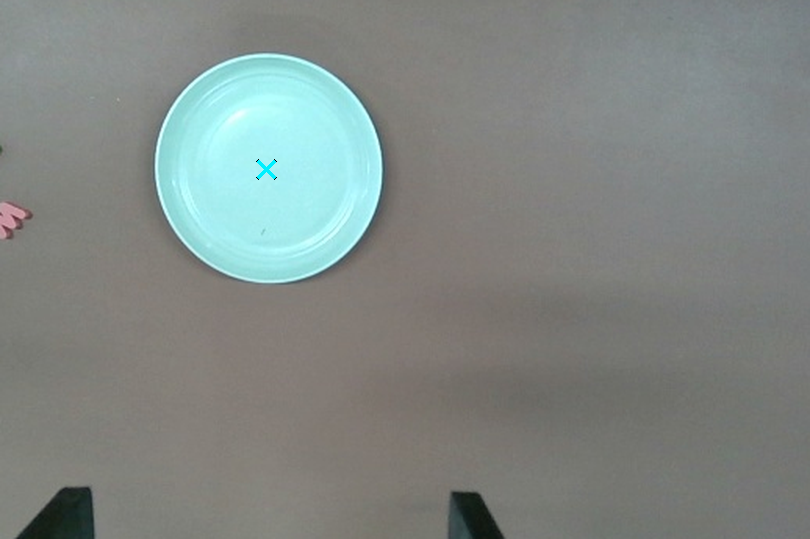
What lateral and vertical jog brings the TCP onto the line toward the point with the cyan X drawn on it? The move is 3.1 cm to the left and 11.9 cm up.
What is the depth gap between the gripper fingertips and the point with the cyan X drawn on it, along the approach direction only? It's 40.3 cm.
